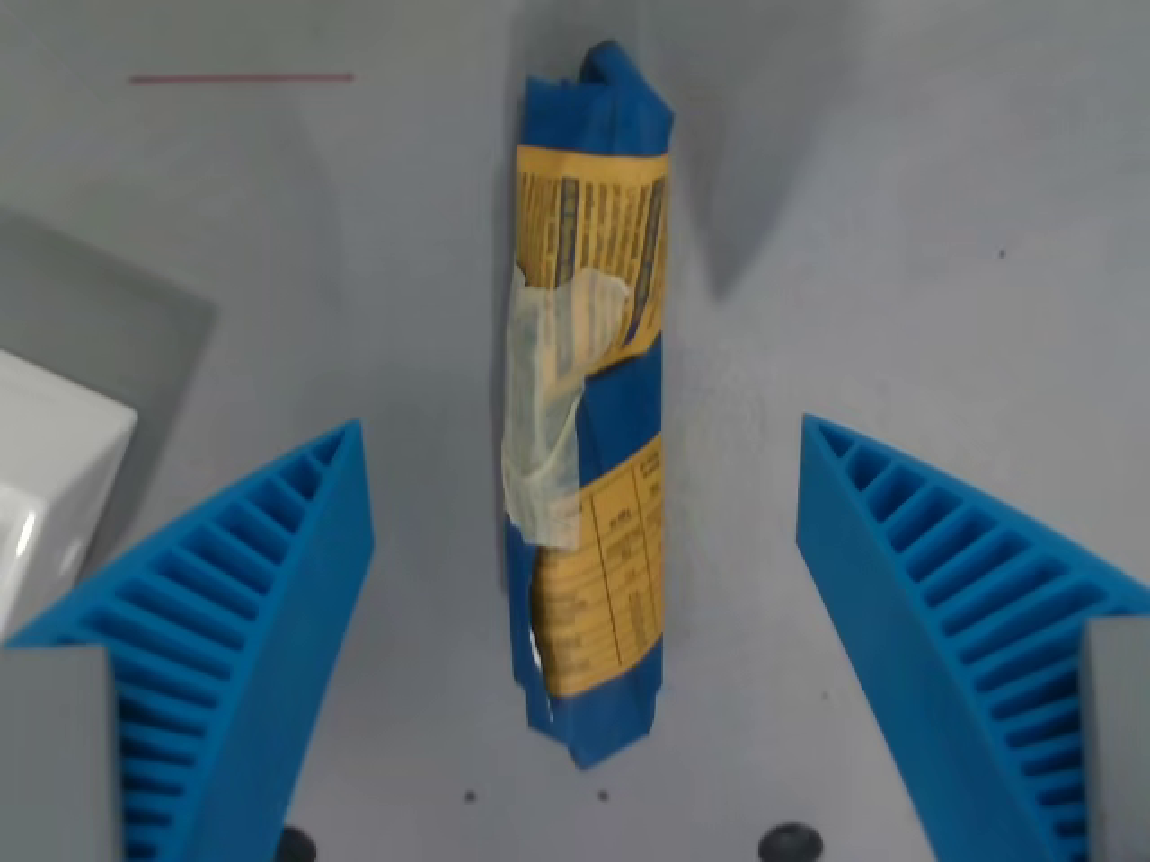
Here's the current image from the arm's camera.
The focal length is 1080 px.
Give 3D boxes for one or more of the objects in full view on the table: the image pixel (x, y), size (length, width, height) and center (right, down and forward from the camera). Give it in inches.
- blue and yellow packet: [586, 622], [5.9, 1.3, 1.4], [0.1, 0.0, 9.3] in

